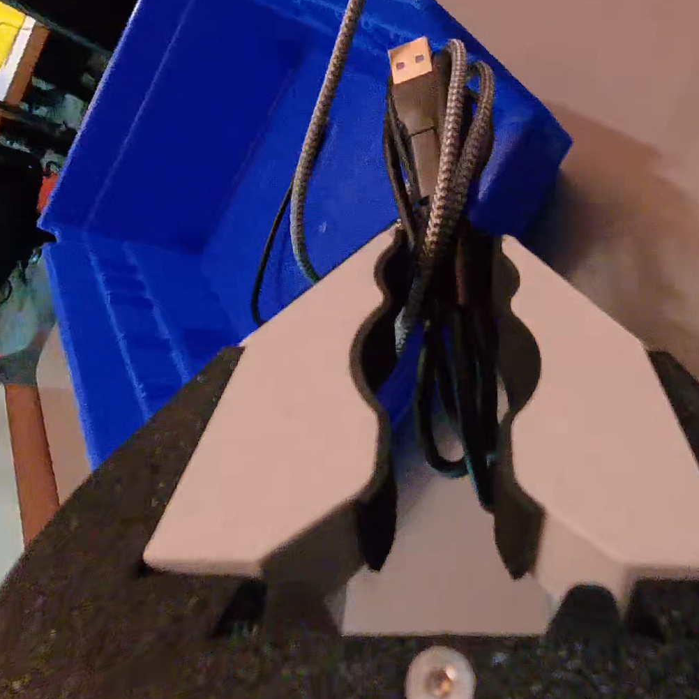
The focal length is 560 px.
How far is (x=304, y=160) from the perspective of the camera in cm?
18.2

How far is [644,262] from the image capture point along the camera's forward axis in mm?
187

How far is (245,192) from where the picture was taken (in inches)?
16.72

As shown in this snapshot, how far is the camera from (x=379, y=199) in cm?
30.7

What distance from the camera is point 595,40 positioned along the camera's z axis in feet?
0.710

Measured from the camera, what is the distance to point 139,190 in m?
0.420

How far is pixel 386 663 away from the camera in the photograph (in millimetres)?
54

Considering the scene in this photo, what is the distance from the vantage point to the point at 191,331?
1.192ft

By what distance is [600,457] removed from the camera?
0.073 metres
